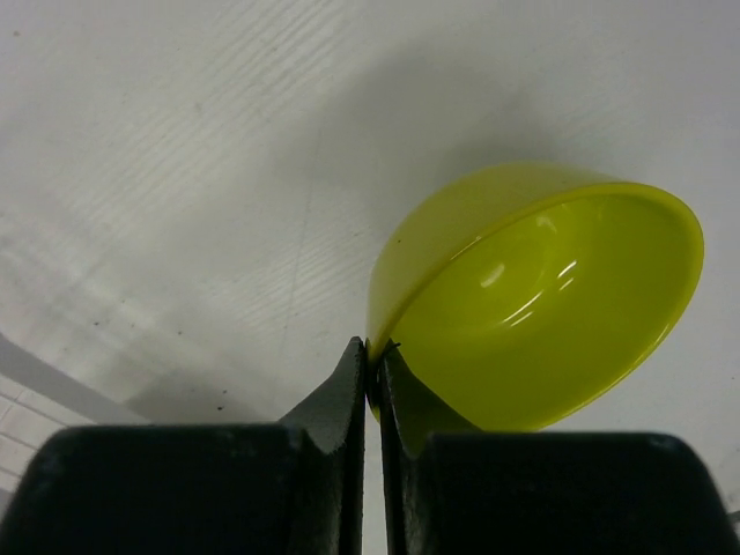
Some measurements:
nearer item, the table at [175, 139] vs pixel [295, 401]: The table at [175, 139]
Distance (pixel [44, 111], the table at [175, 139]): 2.1 in
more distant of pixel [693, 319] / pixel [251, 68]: Pixel [693, 319]
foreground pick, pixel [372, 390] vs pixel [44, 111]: Pixel [372, 390]
